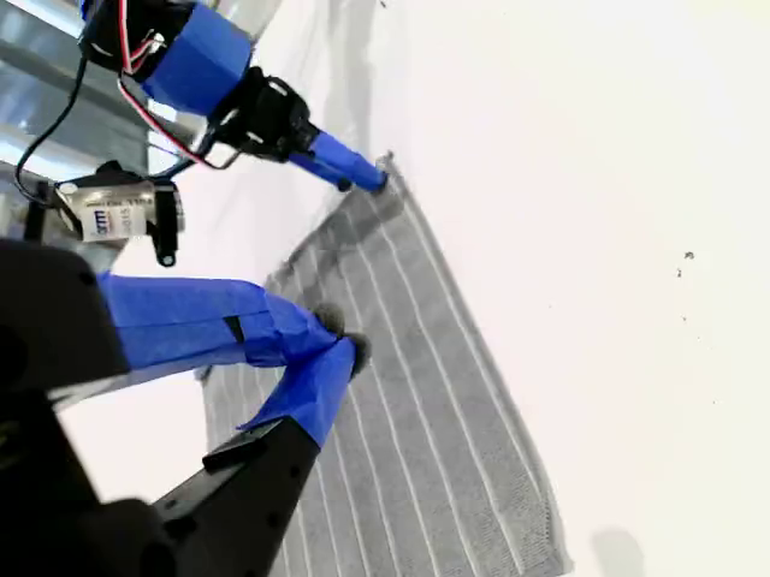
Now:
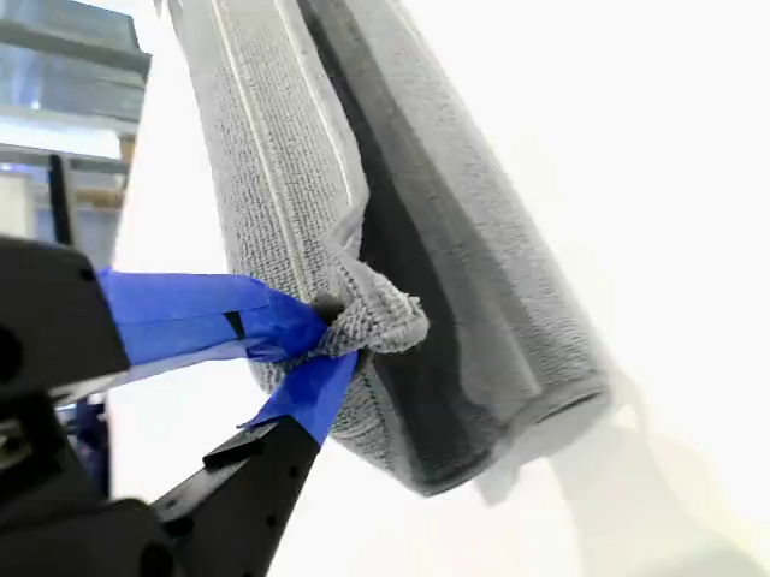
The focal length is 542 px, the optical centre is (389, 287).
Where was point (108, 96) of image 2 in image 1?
[106, 139]
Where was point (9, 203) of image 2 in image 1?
out of view
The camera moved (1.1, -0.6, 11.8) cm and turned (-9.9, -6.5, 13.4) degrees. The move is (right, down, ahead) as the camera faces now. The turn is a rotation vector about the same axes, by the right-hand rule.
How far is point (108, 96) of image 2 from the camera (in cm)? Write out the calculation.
Same point in image 1: (106, 139)
Lens distortion: small
With the camera's turn undone = (106, 139) rotated by (9.9, 6.5, -13.4) degrees = (131, 109)
Shift in x = 131 - 108 = 23 px
Pixels from centre = 131 - 389 = -258 px
Depth = (focal length × move right - pixels from centre × move ahead) / shift = (542 × 1.1 - (-258) × 11.8) / 23 = (596.2 - (-3044.4)) / 23 = 3640.6 / 23 = 158.3 cm
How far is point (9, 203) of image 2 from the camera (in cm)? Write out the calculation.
Same point in image 1: out of view, so can't triangulate
Depth by eye ≈ 109.7 cm
